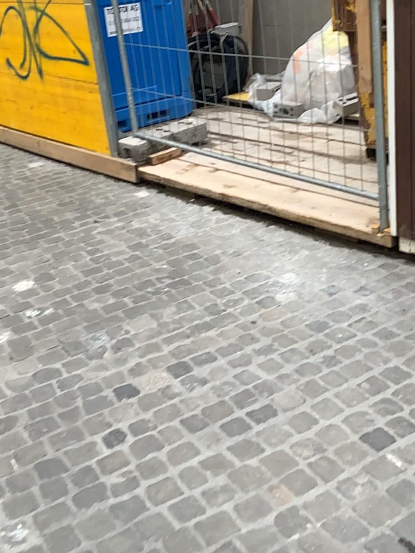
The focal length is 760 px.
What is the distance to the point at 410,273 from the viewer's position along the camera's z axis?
3.31 m

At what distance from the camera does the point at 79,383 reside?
2840 millimetres

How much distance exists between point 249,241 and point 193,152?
1.28m

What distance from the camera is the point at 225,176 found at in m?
4.42

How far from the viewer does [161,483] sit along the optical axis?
2.30 m

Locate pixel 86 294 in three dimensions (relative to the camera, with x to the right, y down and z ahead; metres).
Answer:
(-0.56, 0.08, 3.54)

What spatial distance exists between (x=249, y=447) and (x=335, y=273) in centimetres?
124

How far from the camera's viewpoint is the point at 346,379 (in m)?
2.65

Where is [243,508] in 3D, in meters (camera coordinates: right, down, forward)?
(0.10, 0.64, 2.16)

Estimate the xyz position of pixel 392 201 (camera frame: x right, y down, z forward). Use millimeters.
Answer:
(842, -338, 3406)

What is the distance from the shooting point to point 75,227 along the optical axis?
4.35m

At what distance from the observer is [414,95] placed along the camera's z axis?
10.1 feet

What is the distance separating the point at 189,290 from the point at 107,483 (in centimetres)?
126

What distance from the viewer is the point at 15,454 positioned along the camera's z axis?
2.50 m

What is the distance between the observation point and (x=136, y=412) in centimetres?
263
